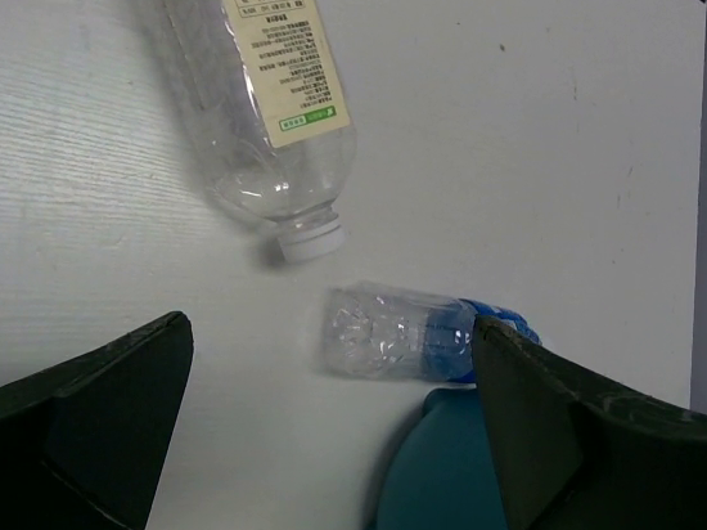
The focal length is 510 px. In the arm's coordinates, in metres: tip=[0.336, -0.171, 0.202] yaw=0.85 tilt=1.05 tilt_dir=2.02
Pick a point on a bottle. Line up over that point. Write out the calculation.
Bottle: pixel (247, 63)
Spot straight below the gripper: (166, 305)
Gap right in the picture ≈ 0.015 m
Gap up in the picture ≈ 0.121 m
Picture right, in the arm's axes = (cos(yaw), sin(yaw)) = (cos(0.85), sin(0.85)) = (0.660, 0.751)
Picture up, in the arm's axes = (-sin(yaw), cos(yaw)) = (-0.751, 0.660)
Move = gap right × picture right + gap up × picture up = 0.015 × (0.660, 0.751) + 0.121 × (-0.751, 0.660) = (-0.081, 0.091) m
Target = tip + move = (0.336, -0.171) + (-0.081, 0.091) = (0.255, -0.080) m
Length of the move = √((-0.081)² + 0.091²) = 0.122 m
Lined up before moving (within 0.02 m)? 0.122 ≥ 0.02, so no
